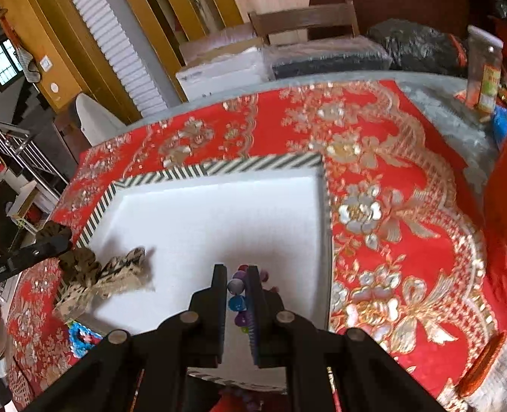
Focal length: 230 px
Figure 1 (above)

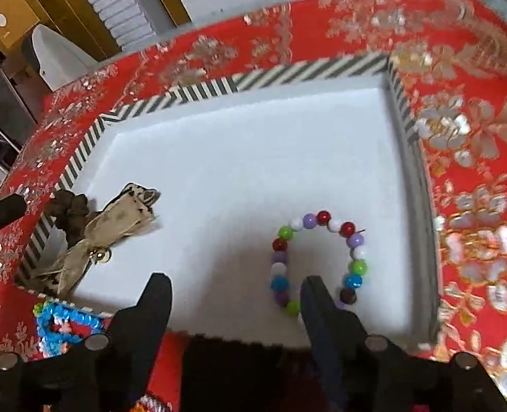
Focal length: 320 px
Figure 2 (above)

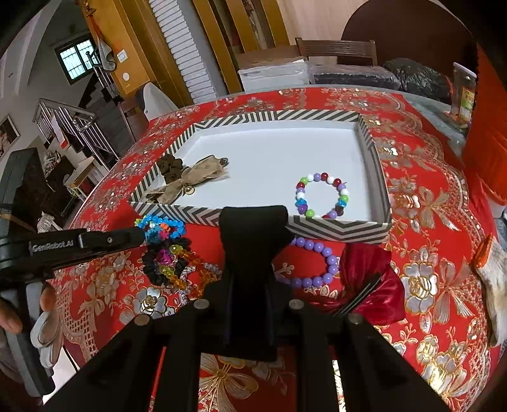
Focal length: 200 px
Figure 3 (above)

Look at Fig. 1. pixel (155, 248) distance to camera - 0.263 metres.
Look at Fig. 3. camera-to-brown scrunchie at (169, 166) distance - 0.286 metres.
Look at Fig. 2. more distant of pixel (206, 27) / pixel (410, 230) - Pixel (206, 27).
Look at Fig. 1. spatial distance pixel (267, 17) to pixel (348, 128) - 0.625 metres.
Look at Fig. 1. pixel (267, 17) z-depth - 0.612 metres.
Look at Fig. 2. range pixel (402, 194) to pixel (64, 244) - 0.311 metres.
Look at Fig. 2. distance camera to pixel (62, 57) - 0.920 metres.
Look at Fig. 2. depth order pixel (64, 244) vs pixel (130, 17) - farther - Pixel (130, 17).
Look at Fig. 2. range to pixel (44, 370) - 0.061 metres.
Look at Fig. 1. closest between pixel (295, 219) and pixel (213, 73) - Pixel (295, 219).
